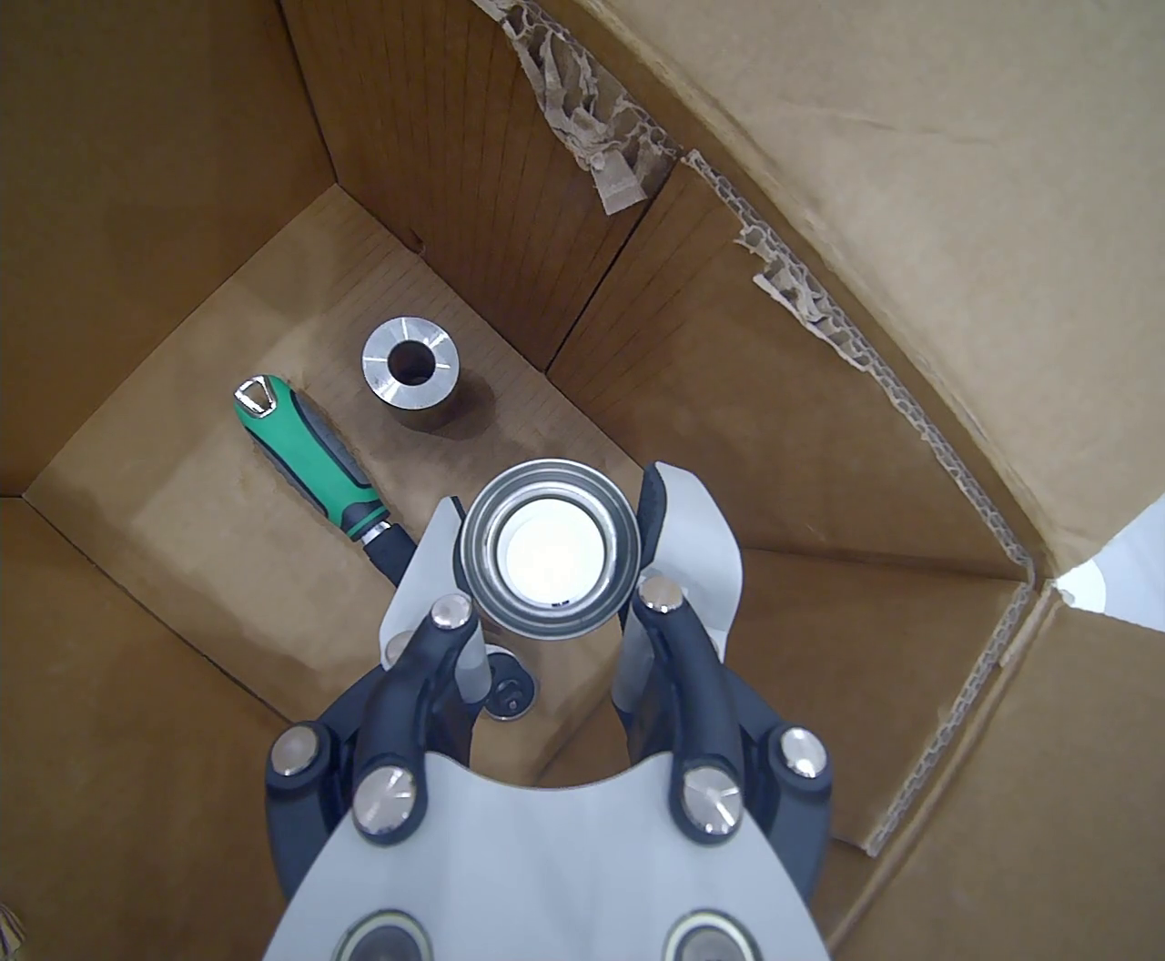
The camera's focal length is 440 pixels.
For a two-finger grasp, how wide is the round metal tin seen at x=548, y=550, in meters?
About 0.04 meters
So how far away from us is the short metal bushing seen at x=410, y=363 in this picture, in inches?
About 7 inches
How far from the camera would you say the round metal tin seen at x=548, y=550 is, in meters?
About 0.09 meters
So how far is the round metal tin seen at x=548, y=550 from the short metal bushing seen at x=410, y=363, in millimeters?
About 133 millimeters
